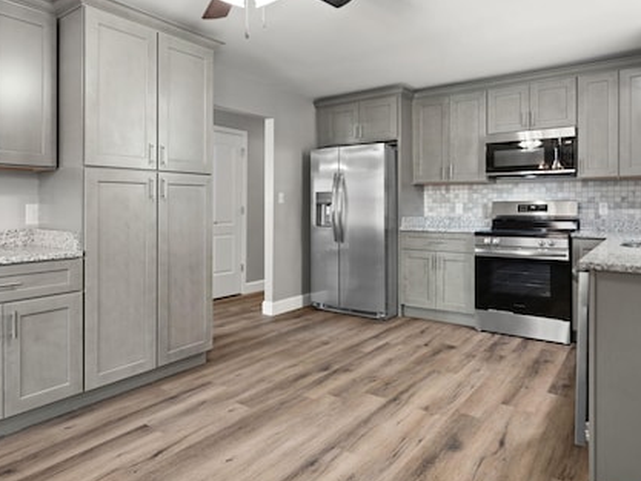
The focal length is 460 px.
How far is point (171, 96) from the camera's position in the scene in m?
2.96

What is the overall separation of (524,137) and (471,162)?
541mm

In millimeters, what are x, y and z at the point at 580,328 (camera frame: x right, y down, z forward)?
(1185, 394, 2116)

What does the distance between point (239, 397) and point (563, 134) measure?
339cm

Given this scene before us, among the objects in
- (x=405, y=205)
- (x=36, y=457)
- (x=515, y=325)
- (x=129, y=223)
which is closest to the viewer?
(x=36, y=457)

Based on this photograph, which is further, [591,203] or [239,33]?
[591,203]

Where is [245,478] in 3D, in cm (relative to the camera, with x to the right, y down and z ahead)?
(-31, 98, 197)

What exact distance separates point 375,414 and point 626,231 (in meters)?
2.93

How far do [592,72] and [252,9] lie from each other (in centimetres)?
289

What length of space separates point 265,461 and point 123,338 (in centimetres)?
123

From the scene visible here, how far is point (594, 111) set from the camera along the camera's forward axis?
3.81 meters

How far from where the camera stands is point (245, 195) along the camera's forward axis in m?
6.01

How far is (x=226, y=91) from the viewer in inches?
161

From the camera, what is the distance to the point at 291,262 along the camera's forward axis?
505 centimetres

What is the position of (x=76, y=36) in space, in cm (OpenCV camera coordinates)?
(-139, -117, 257)

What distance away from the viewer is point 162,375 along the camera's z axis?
308cm

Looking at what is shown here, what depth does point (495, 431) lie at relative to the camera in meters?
2.36

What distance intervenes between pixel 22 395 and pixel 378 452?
1.78 metres

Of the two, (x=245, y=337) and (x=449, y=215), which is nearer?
(x=245, y=337)

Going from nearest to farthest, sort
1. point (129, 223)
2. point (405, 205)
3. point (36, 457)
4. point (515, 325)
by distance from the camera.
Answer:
point (36, 457)
point (129, 223)
point (515, 325)
point (405, 205)

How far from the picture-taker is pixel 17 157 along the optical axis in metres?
2.52

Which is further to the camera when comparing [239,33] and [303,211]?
[303,211]

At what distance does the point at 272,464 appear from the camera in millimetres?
2070
